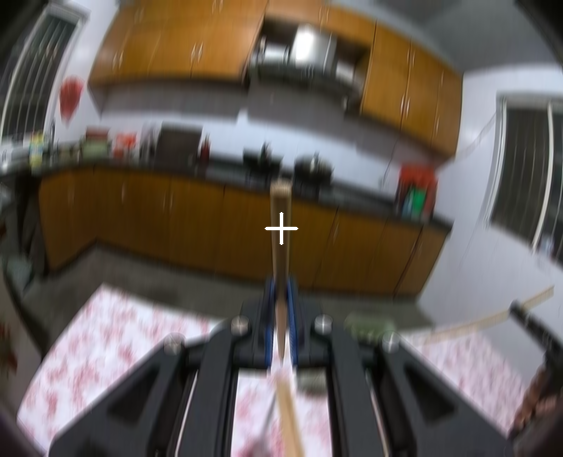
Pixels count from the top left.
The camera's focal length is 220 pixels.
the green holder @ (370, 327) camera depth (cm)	31
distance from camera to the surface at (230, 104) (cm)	165
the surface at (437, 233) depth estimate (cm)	156
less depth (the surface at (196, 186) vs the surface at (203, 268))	surface at (196, 186)
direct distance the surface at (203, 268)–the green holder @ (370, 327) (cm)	142
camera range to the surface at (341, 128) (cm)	178
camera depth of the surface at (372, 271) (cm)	162
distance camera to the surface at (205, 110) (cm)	164
